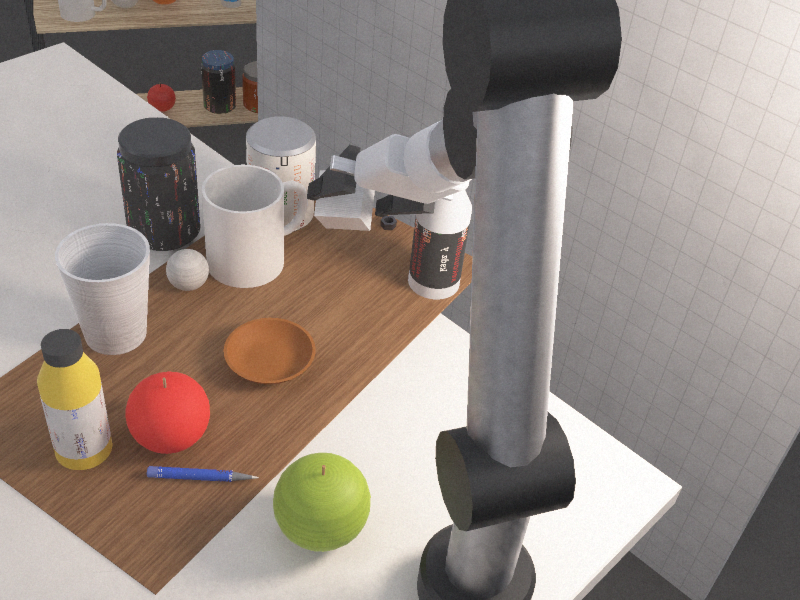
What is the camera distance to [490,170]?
1.801 ft

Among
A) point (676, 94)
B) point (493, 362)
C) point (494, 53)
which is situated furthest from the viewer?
point (676, 94)

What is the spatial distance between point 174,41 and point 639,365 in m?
1.753

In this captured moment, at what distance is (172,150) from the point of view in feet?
3.180

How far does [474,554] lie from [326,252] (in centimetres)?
45.7

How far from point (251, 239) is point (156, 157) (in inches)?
4.84

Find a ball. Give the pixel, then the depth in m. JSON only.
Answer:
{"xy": [187, 269], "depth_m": 0.975}

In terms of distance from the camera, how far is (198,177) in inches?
45.30

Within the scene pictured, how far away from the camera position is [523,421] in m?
0.621

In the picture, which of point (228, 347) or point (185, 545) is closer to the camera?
point (185, 545)

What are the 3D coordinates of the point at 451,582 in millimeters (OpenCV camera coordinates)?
(39, 215, 741)

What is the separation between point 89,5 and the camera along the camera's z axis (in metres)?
2.095

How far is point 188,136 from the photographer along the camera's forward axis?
98.9 centimetres

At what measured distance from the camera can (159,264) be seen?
103.2 centimetres

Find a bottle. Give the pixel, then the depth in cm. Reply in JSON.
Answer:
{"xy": [440, 247], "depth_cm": 97.8}

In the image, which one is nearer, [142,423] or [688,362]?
[142,423]

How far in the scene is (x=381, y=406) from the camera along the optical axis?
2.993 feet

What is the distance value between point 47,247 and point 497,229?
2.109 ft

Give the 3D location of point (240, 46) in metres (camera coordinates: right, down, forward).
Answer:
(-0.428, -0.681, 2.610)
